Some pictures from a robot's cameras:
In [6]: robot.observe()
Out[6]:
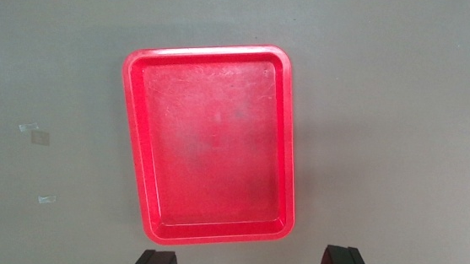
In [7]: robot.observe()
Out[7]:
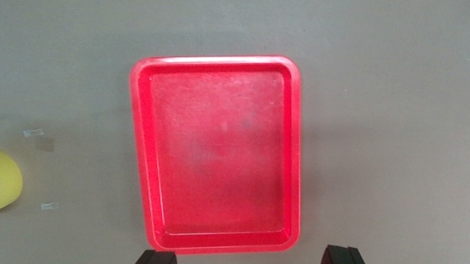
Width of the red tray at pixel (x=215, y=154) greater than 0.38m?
no
